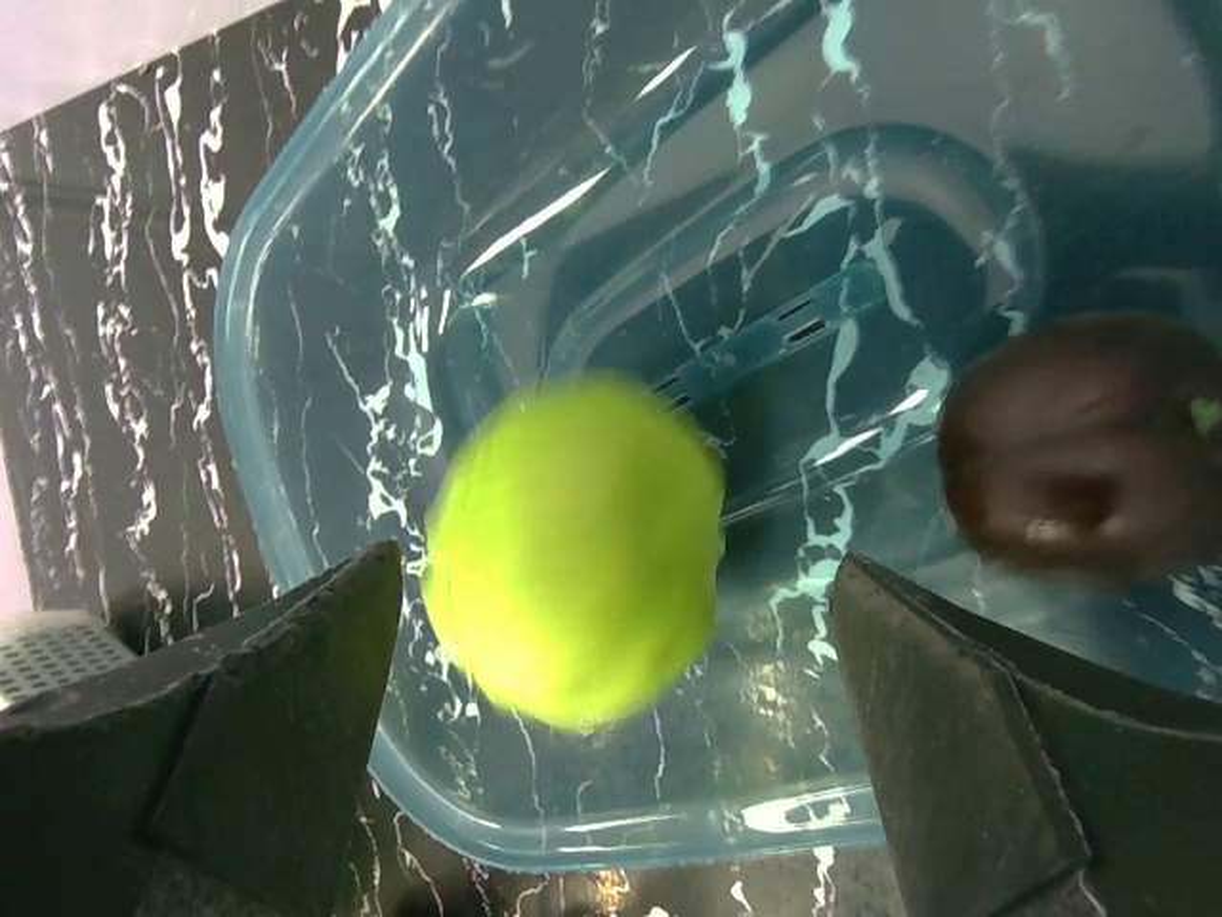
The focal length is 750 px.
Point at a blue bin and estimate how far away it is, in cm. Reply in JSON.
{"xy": [482, 224], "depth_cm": 30.7}
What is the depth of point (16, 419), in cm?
61.1
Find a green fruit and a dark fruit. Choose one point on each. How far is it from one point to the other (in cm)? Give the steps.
Green fruit: pixel (575, 535), depth ≈ 18.7 cm
Dark fruit: pixel (1079, 438), depth ≈ 16.0 cm
Gap across the image ≈ 11.3 cm
Depth gap = 18.7 - 16.0 = 2.7 cm
Total distance = √(gap across the image² + depth gap²) = √(11.3² + 2.7²) = 11.6 cm
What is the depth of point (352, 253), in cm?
35.2
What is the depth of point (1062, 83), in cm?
19.3
